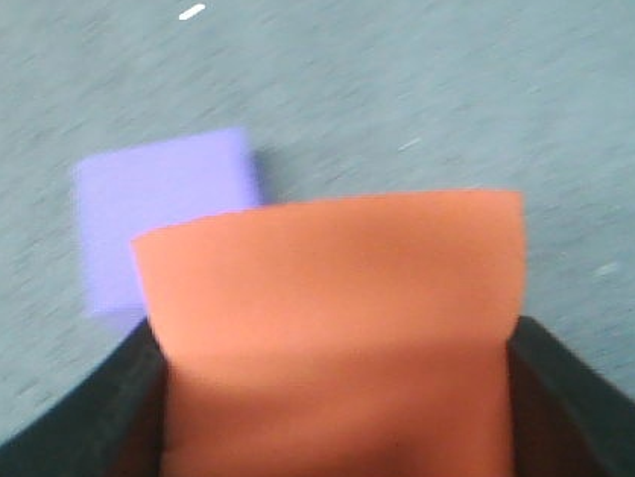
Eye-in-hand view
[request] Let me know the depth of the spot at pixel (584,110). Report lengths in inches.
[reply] 13.0 in
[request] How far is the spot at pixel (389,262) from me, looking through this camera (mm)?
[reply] 102 mm
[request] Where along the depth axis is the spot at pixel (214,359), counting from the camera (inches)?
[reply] 4.0 in
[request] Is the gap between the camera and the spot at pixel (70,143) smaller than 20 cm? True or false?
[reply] False
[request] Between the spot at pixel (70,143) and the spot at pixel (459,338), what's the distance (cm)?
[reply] 28.7 cm
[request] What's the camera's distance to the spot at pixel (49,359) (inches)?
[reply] 12.3 in
